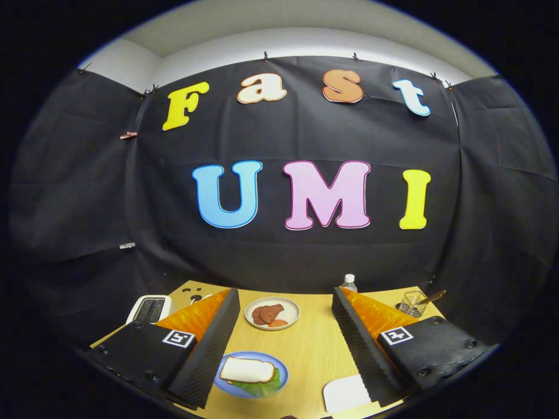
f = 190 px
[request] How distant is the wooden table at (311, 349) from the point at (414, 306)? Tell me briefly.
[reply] Approximately 14.9 in.
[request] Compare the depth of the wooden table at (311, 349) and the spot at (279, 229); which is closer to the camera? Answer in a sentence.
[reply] It's the wooden table at (311, 349).
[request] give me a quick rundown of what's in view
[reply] A fisheye view of a light wooden table with plates of food, a clear bottle and a clear glass on it, in front of a black cloth backdrop with large colorful letters. Two black gripper fingers with orange inserts reach in from the bottom corners.
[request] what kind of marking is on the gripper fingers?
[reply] black-and-white square fiducial tags
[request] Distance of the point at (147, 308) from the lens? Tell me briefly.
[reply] Maybe 15.3 in.
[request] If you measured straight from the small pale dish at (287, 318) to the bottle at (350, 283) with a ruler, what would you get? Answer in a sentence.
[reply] That's roughly 10.7 in.
